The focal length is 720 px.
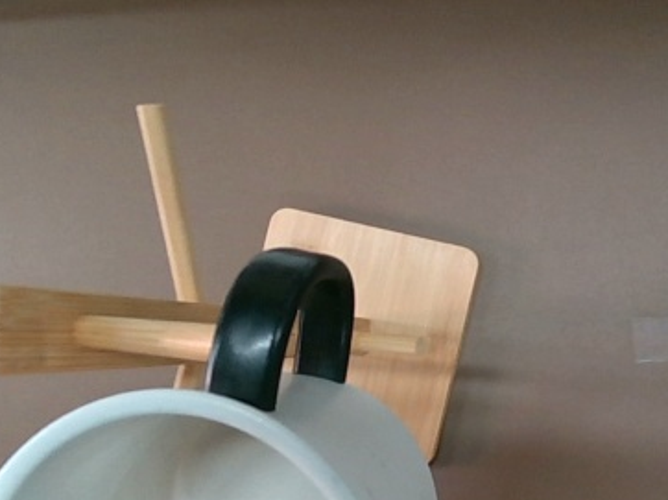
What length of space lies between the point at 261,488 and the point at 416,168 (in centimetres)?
34.6

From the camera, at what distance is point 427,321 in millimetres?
494

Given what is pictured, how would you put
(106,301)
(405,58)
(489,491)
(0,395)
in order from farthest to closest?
(0,395) > (405,58) > (489,491) > (106,301)

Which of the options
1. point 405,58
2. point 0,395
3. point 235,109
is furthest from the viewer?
point 0,395

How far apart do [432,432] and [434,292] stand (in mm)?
97

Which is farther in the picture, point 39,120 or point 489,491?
point 39,120

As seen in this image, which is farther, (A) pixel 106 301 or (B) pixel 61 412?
(B) pixel 61 412

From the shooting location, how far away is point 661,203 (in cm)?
45.8

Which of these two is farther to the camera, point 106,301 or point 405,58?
point 405,58

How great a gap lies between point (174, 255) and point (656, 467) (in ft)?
1.091

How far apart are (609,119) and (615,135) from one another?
0.040 ft

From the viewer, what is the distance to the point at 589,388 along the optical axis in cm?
45.8

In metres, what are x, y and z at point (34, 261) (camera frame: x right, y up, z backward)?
(-0.243, -0.011, -0.626)

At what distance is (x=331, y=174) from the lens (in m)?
0.543

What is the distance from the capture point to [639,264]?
45.7cm

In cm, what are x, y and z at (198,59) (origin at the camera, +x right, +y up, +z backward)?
(-10.3, 14.7, -59.4)

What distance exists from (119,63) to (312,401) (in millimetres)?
514

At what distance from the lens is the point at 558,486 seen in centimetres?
45.7

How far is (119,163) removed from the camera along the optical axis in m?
0.609

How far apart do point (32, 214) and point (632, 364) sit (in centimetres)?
48.9

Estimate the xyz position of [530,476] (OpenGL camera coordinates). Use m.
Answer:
(0.134, -0.155, -0.465)

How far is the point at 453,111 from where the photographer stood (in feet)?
1.694

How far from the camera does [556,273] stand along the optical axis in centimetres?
47.6
